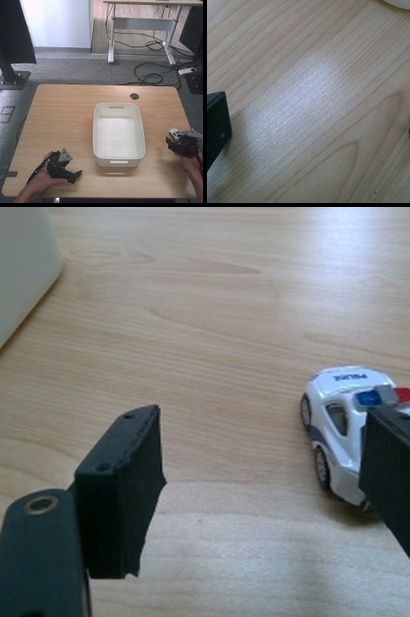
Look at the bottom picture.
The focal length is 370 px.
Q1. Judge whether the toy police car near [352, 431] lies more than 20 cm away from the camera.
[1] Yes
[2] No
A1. 2

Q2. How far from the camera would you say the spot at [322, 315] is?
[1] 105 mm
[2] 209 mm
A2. 2

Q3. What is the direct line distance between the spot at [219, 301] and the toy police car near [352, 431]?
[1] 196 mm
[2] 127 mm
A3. 2

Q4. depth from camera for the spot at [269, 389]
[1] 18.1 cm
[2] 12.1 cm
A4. 1

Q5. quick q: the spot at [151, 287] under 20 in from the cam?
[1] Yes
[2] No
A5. 1

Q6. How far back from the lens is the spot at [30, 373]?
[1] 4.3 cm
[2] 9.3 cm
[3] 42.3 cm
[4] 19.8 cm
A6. 4

